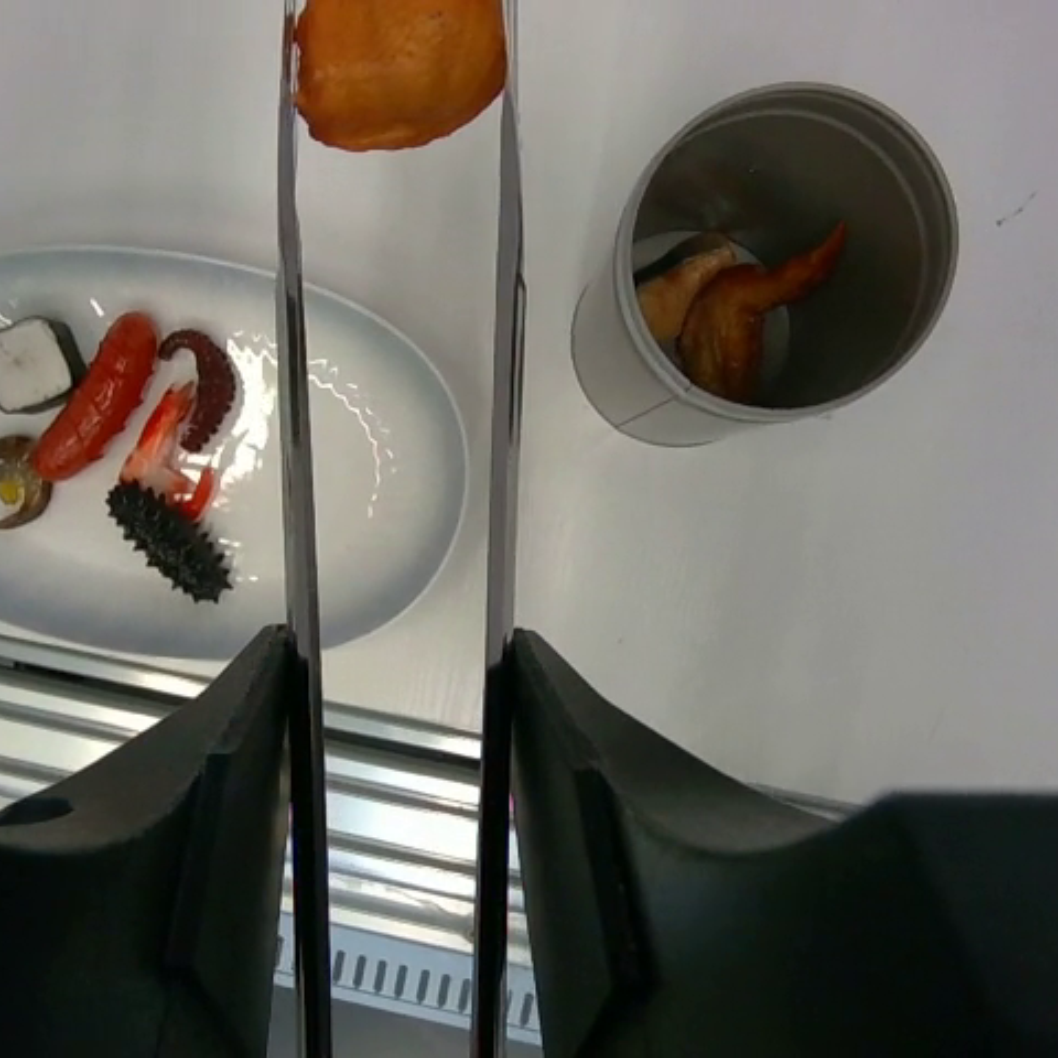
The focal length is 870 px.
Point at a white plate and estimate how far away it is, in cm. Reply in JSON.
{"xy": [62, 578], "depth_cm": 44.3}
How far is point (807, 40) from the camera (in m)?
0.41
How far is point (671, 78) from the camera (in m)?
0.42
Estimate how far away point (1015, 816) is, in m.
0.03
